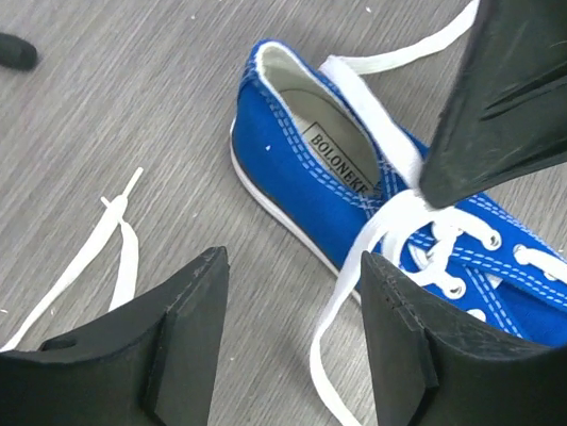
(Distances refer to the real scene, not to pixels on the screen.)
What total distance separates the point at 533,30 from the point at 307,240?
0.446 feet

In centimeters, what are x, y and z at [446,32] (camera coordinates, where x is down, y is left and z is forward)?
(-11.2, -10.1, 27.8)

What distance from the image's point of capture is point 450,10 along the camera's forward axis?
282mm

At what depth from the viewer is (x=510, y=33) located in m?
0.130

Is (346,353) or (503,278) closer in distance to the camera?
(503,278)

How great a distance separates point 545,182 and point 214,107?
197 mm

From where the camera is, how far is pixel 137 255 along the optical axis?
24.9 centimetres

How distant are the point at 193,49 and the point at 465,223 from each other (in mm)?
185

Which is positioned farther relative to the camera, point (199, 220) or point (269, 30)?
point (269, 30)

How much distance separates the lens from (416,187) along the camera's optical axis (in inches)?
6.66

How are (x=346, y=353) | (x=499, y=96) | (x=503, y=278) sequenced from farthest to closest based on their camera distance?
(x=346, y=353) > (x=503, y=278) > (x=499, y=96)

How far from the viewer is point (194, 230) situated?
252 millimetres

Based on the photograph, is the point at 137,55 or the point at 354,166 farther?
the point at 137,55

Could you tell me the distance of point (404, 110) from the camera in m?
0.268

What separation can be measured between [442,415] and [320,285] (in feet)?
0.600

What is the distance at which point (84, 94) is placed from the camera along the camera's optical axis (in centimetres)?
26.8

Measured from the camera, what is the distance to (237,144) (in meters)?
0.228

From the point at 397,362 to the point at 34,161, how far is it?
9.50 inches

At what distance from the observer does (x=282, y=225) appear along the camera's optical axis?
253mm

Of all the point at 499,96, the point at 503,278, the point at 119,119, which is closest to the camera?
the point at 499,96

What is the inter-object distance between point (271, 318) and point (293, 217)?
0.187ft

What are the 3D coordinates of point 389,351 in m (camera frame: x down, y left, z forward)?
(0.029, -0.022, 0.096)

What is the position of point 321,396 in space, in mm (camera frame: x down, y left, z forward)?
(91, -19, 230)
